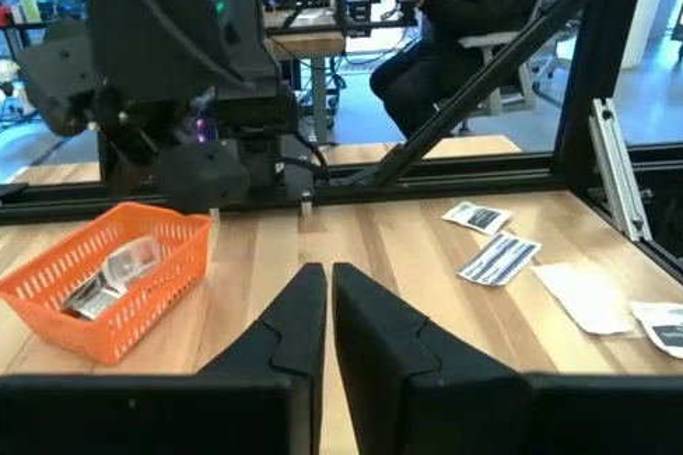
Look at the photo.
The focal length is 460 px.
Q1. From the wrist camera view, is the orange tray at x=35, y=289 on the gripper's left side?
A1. yes

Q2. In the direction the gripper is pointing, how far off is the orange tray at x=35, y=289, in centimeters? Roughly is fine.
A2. 24

